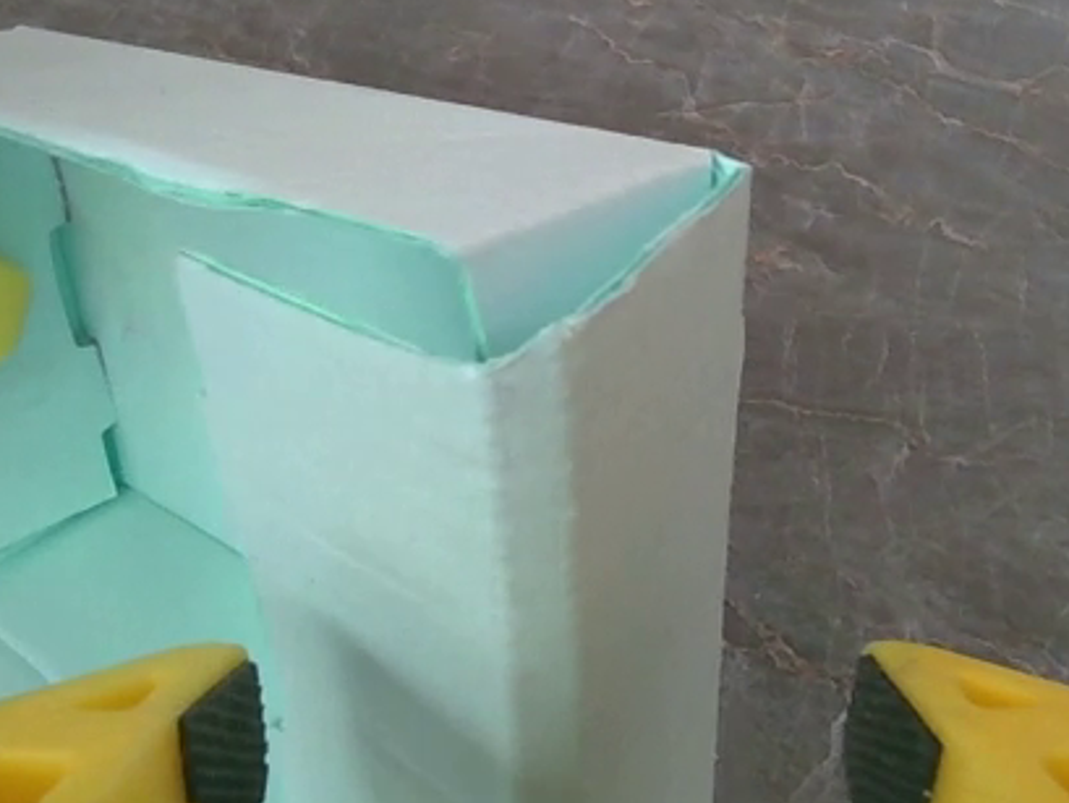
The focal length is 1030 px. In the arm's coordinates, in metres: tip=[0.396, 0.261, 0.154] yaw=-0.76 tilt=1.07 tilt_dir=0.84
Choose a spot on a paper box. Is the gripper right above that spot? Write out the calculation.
Paper box: pixel (364, 398)
Where the gripper would land: (555, 690)
Offset right in the image ≈ -0.014 m
Offset up in the image ≈ 0.017 m
Image right, in the arm's axes = (cos(yaw), sin(yaw)) = (cos(-0.76), sin(-0.76)) = (0.725, -0.689)
Image up, in the arm's axes = (-sin(yaw), cos(yaw)) = (0.689, 0.725)
Move = offset right * image right + offset up * image up = -0.014 * (0.725, -0.689) + 0.017 * (0.689, 0.725) = (0.002, 0.022) m
Target = tip + move = (0.396, 0.261) + (0.002, 0.022) = (0.398, 0.283) m
Distance to move = sqrt(0.002^2 + 0.022^2) = 0.022 m
Lined up (within 0.02 m)? 0.022 >= 0.02, so no
